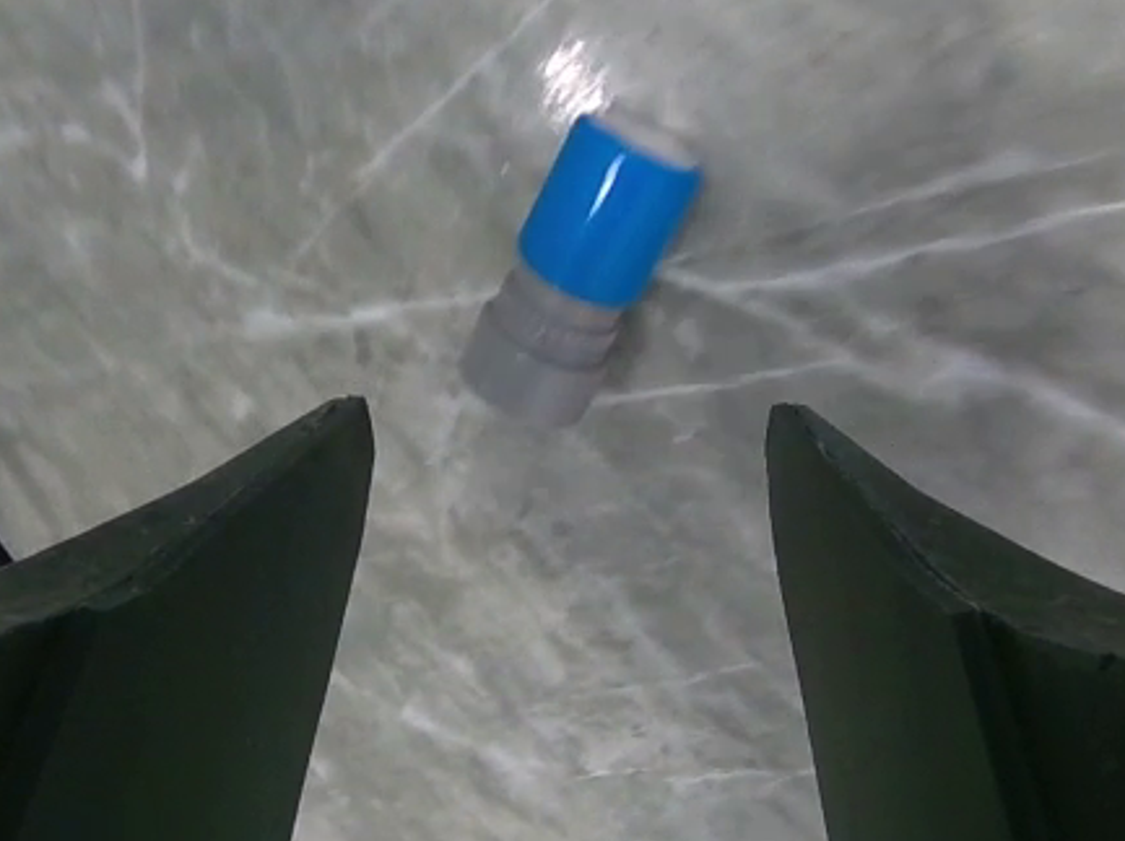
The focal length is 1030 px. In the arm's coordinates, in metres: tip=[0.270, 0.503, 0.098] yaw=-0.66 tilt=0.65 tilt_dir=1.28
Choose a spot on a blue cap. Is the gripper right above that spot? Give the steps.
Blue cap: pixel (622, 182)
Going straight down, the gripper lands at: (671, 286)
Gap right in the image ≈ -0.004 m
Gap up in the image ≈ 0.027 m
Image right, in the arm's axes = (cos(yaw), sin(yaw)) = (cos(-0.66), sin(-0.66)) = (0.790, -0.613)
Image up, in the arm's axes = (-sin(yaw), cos(yaw)) = (0.613, 0.790)
Move = gap right · image right + gap up · image up = -0.004 · (0.790, -0.613) + 0.027 · (0.613, 0.790) = (0.013, 0.024) m
Target = tip + move = (0.270, 0.503) + (0.013, 0.024) = (0.283, 0.527) m
Distance to move = √(0.013² + 0.024²) = 0.027 m
Lined up (within 0.02 m)? 0.027 ≥ 0.02, so no
